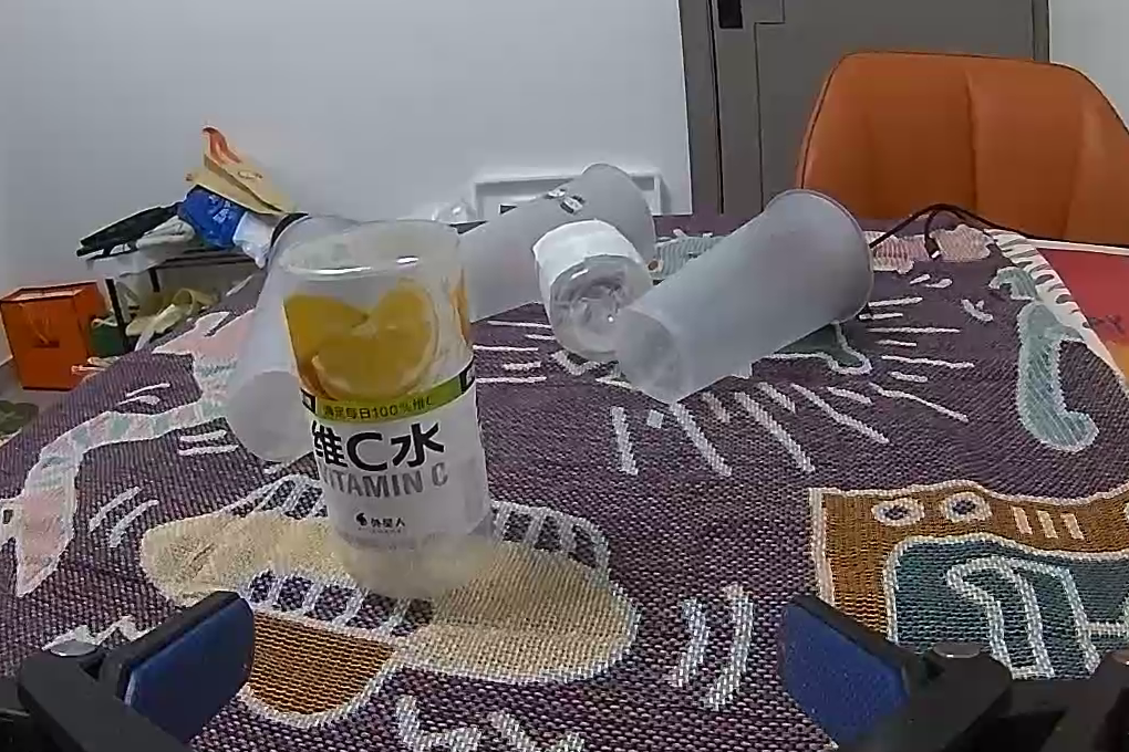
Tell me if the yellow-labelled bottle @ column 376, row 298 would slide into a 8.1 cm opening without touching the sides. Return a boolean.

True

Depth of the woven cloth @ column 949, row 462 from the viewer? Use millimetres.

329 mm.

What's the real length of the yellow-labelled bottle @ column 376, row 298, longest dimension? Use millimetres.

134 mm.

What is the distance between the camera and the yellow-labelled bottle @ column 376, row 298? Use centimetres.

24.4 cm.

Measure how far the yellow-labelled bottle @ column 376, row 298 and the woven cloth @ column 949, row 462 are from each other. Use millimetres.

255 mm.

